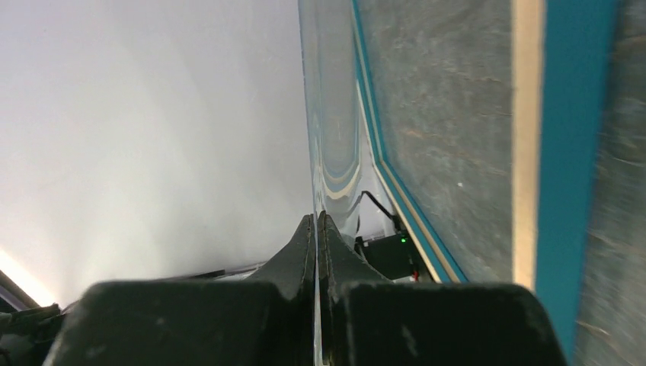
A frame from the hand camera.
Prompt: What is the depth value of the spot at pixel x=305, y=224? Give it in metres.
Response: 0.127 metres

Prompt: How far back from the lens is the spot at pixel x=599, y=57? Give it in metres.
Response: 0.098 metres

Prompt: What's the z-distance of the spot at pixel x=299, y=139 from the camera? Give it in metres.
Response: 0.703 metres

Prompt: Hey, which is nearer the camera, the spot at pixel x=270, y=43 or the spot at pixel x=72, y=181?
Response: the spot at pixel x=270, y=43

Prompt: Tell me which of the spot at pixel x=465, y=155 and the spot at pixel x=351, y=333 sits nearer to the lens.
Response: the spot at pixel x=351, y=333

Prompt: Estimate, in the real 3D scene, the distance from the spot at pixel x=270, y=43 to the spot at pixel x=465, y=155. Give it in metres.
Response: 0.484 metres

